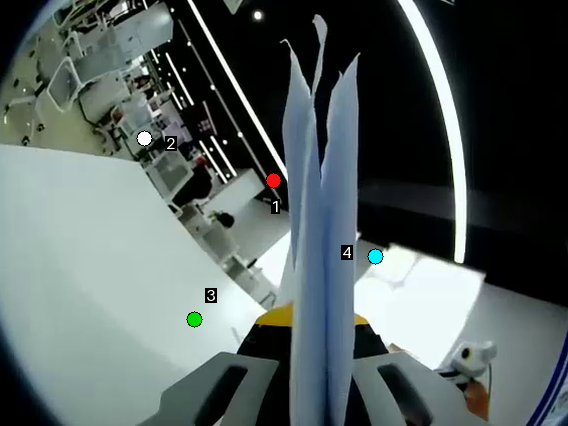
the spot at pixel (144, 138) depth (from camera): 2.71 m
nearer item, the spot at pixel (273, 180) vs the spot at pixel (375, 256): the spot at pixel (375, 256)
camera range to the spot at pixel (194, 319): 0.28 m
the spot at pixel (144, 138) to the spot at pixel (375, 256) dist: 4.26 m
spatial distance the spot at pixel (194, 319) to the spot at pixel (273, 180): 5.71 m
